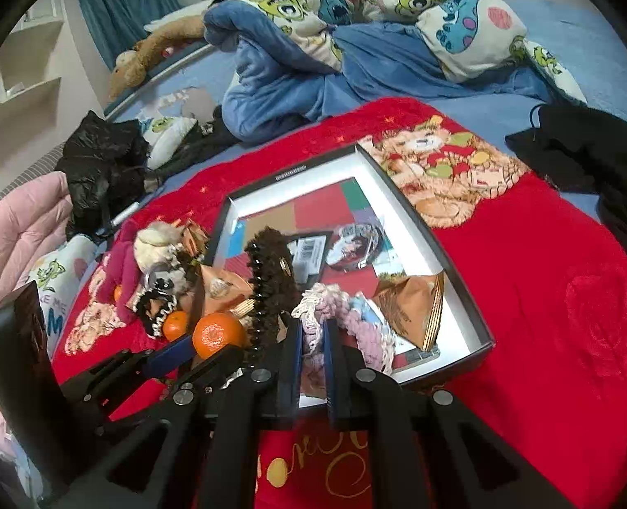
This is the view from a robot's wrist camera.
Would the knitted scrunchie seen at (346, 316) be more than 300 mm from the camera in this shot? no
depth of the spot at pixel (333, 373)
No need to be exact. 82 mm
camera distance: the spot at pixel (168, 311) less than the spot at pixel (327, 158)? yes
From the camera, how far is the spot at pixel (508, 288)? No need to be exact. 150 mm
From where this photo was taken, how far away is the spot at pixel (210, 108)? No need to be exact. 1024 mm
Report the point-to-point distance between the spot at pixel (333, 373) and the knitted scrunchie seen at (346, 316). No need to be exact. 52 mm
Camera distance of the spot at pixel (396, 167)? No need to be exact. 324 mm
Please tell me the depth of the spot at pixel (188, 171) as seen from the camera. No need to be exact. 827 mm
